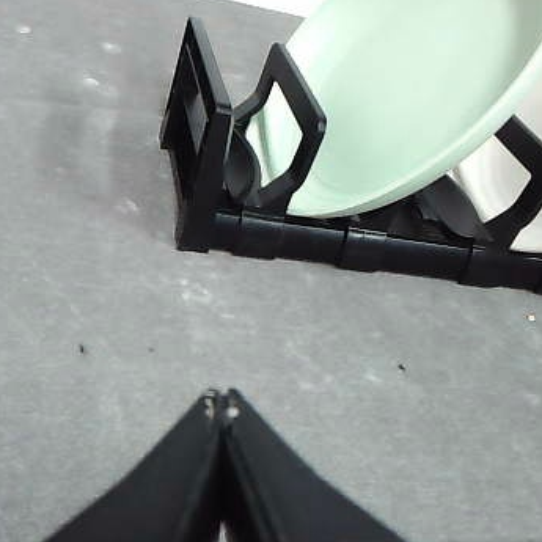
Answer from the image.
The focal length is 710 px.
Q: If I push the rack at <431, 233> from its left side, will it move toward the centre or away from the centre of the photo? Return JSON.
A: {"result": "away from the centre"}
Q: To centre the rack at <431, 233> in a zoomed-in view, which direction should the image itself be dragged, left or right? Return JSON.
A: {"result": "left"}
